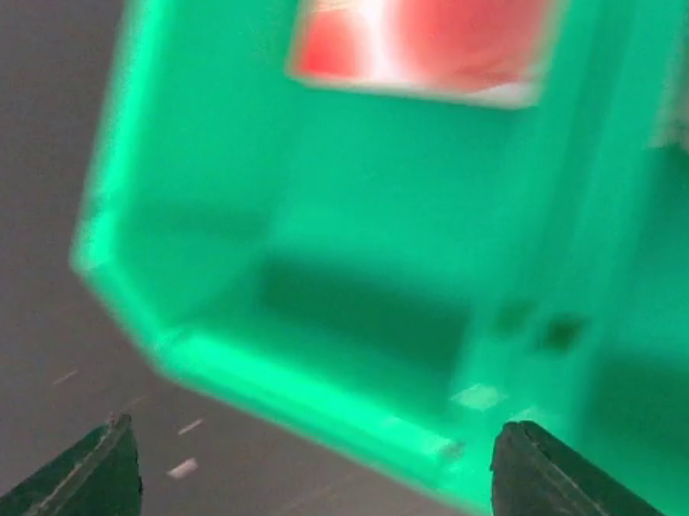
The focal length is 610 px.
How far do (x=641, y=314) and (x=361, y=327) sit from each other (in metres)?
0.09

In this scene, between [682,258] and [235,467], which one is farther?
[235,467]

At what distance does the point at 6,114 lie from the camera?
0.31 meters

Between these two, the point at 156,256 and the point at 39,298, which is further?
the point at 39,298

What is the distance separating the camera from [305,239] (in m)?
0.22

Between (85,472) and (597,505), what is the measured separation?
0.06 m

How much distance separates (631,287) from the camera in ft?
0.58

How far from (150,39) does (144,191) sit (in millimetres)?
42

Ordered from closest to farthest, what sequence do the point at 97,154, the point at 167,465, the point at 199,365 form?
the point at 199,365 → the point at 167,465 → the point at 97,154

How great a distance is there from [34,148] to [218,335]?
0.18m

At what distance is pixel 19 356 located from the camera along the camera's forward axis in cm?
29.7

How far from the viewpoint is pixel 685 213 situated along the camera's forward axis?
0.563ft

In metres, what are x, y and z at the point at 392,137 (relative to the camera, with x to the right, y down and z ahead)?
(0.016, -0.042, 0.211)

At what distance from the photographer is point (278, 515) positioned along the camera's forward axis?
0.23 meters

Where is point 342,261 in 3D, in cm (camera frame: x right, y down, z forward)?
(-0.1, 0.1, 21.8)

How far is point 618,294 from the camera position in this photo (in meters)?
0.18

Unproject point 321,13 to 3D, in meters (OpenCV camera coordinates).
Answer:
(-0.008, -0.085, 0.206)

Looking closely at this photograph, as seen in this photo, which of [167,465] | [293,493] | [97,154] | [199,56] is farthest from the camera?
[97,154]

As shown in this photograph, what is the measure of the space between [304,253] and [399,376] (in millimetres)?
64

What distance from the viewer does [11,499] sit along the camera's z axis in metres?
0.07

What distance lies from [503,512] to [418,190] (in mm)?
127

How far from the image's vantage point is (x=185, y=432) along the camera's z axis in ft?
0.81
